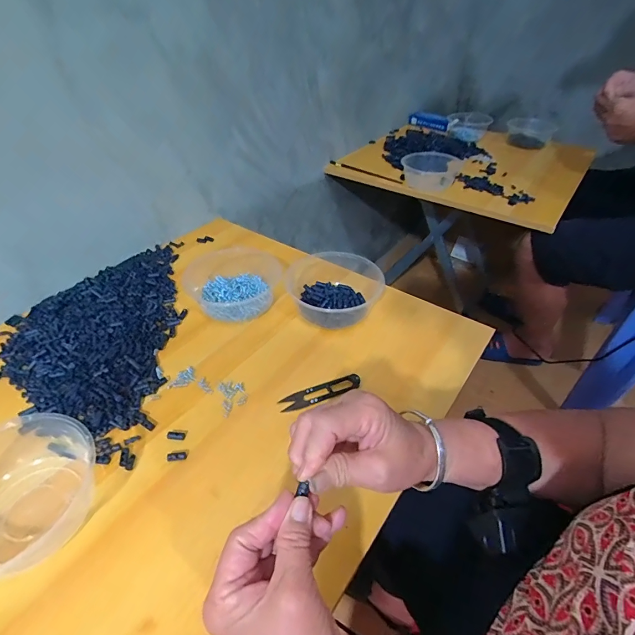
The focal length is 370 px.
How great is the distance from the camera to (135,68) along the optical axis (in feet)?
1.77

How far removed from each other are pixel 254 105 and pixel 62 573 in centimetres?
74.2

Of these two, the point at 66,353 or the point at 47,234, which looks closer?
the point at 66,353

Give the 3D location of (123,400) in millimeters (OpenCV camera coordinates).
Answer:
(-225, 96, 432)

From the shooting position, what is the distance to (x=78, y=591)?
30.2 cm

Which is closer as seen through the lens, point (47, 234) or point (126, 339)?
point (126, 339)

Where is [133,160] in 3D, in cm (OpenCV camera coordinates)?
(-29.5, -25.2, 60.0)

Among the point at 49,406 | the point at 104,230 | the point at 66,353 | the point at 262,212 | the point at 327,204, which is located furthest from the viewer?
the point at 327,204

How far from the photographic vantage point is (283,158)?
0.82 metres

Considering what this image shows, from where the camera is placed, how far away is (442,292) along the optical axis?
1467 mm

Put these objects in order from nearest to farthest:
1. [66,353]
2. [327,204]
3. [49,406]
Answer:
1. [49,406]
2. [66,353]
3. [327,204]

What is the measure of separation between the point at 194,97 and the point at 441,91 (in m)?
0.86

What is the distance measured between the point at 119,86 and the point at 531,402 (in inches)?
42.56

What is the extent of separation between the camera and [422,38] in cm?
87.4

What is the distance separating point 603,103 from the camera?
0.62 metres

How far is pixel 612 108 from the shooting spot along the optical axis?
624 millimetres

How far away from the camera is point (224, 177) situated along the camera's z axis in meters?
0.75

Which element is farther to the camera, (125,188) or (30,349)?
(125,188)

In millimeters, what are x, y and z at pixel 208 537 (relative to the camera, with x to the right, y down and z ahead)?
(-98, 197, 335)

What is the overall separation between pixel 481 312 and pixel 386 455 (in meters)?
1.00

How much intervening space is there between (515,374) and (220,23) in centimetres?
102.3

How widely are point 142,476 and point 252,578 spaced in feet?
0.67

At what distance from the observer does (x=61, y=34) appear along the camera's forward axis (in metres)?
0.46
